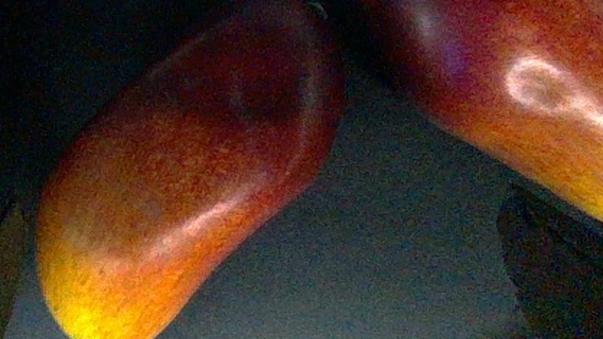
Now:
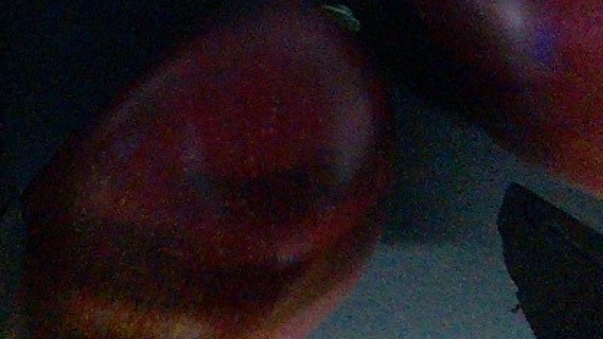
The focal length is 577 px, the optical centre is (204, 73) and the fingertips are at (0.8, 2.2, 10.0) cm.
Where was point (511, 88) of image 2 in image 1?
[416, 62]
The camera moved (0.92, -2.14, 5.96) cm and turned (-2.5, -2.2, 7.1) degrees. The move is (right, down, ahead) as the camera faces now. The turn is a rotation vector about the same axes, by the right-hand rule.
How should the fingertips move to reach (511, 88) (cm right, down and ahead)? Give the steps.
In image 1: (416, 62)
Lens distortion: small
With the camera's turn undone = (416, 62) rotated by (2.5, 2.2, -7.1) degrees = (437, 8)
Disparity in y = 8 - 88 = -80 px
Pixels from centre = 8 - 73 = -65 px
Depth = (focal length * move down - pixels from centre * move ahead) / disparity = (577 * (-2.14) - (-65) * 5.96) / (-80) = (-1234.78 - (-387.4)) / (-80) = -847.38 / (-80) = 10.6 cm
Right of the camera = (x - centre x) * depth / focal length = (511 - 204) * 10.6 / 577 = 5.6 cm
Down from the camera = (y - centre y) * depth / focal length = (88 - 73) * 10.6 / 577 = 0.3 cm
From the fingertips = (right, down, depth) - fingertips = (5.6, 0.3, 10.6) - (0.8, 2.2, 10.0) = (4.8, -1.9, 0.6) cm
Would closing now pinch that exact spot? maybe
